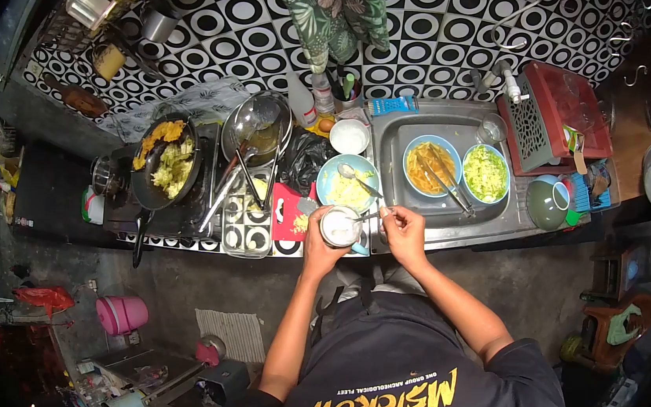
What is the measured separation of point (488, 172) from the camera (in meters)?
0.604

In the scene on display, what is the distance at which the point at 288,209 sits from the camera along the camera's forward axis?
76.3cm

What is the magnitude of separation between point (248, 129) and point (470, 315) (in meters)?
0.816

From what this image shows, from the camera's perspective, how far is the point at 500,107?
683 millimetres

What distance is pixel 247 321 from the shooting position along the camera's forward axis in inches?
60.23

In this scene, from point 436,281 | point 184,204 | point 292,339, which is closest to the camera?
point 436,281

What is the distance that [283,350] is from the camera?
1.444 feet

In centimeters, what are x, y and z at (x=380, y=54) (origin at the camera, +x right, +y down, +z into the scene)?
(14.8, -40.2, 55.4)

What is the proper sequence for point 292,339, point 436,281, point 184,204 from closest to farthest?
point 436,281 < point 292,339 < point 184,204

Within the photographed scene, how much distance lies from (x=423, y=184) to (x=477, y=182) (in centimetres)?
17.6

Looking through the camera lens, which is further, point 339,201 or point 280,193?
point 280,193

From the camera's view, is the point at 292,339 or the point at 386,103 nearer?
the point at 292,339

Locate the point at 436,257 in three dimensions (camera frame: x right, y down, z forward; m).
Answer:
(0.700, 0.352, 1.389)

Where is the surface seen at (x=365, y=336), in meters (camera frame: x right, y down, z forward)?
(0.063, 0.221, 0.352)

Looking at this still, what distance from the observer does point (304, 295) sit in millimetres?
498

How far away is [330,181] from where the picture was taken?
732mm

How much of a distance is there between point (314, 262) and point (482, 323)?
38.0 centimetres

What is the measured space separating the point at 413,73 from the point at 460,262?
50.33 inches

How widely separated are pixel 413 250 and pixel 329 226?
225 mm

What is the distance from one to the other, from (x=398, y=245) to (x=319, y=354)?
0.826 ft

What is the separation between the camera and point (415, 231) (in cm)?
42.8

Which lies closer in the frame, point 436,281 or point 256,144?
point 436,281

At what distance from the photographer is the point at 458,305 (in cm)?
38.0
